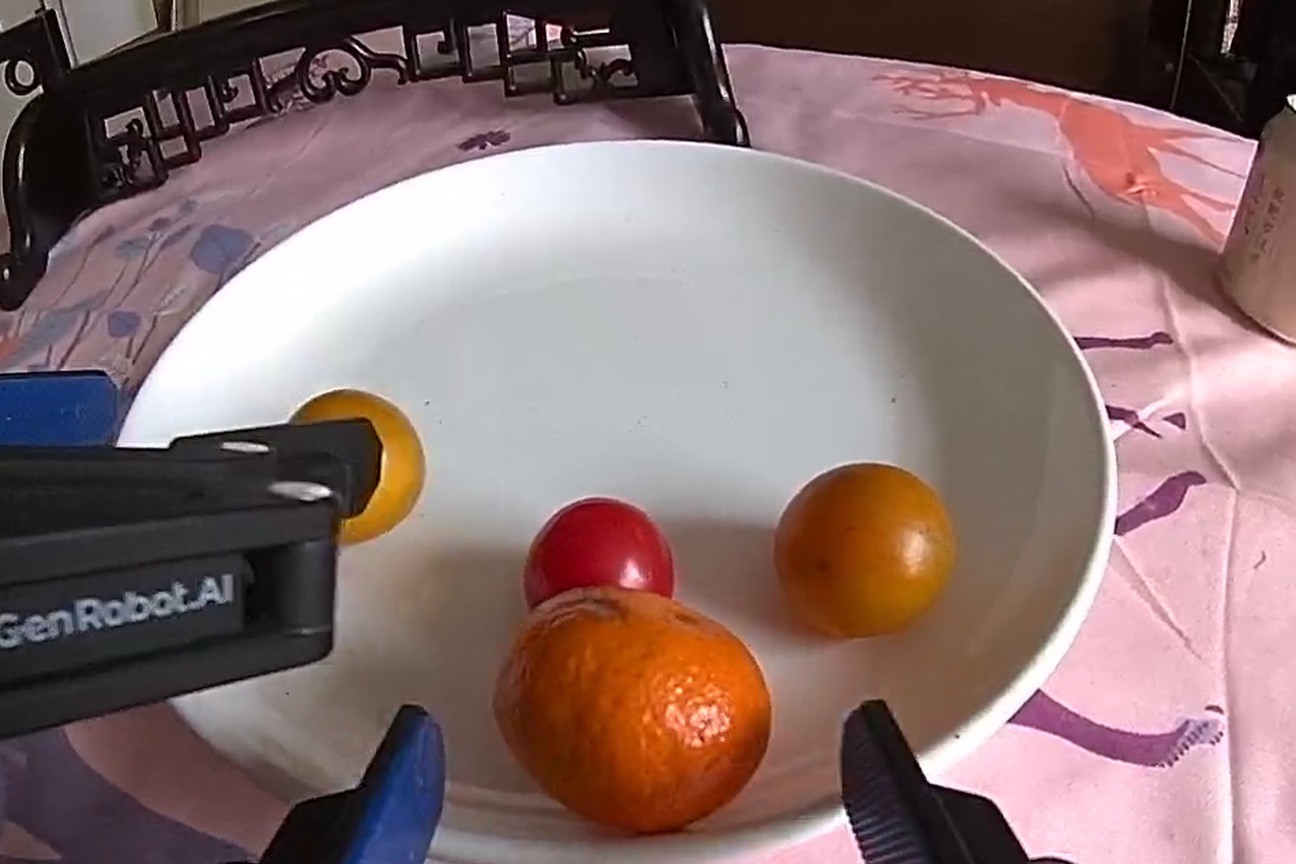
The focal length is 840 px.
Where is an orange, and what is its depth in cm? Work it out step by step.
Pixel: (633, 703)
Edge pixels: (509, 648), (754, 771)
Size in pixels = √((754 - 509)² + (771 - 648)²) = 274 px
Real size ≈ 4.3 cm
Depth = focal length × real size / size in pixels = 840 × 4.3 / 274 = 13.2 cm
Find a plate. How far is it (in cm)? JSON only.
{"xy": [677, 329], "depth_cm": 25.4}
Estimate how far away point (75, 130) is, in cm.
34.2
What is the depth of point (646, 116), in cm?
39.0
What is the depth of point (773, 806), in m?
0.13
